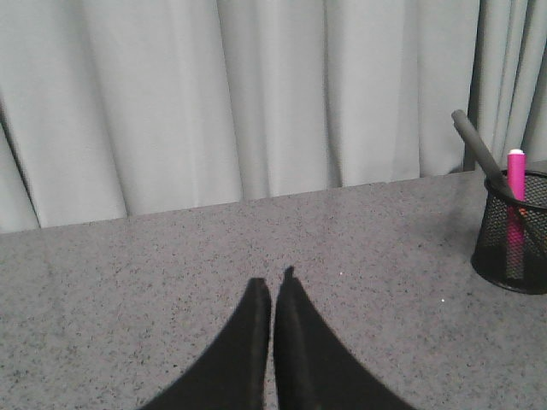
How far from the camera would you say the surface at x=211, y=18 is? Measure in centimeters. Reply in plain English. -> Its depth is about 48.0 centimetres.
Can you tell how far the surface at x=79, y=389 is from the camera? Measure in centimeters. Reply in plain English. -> Looks like 32.4 centimetres.
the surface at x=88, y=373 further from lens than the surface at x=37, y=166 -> no
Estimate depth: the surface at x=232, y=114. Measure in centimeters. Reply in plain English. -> It's 55.8 centimetres away.
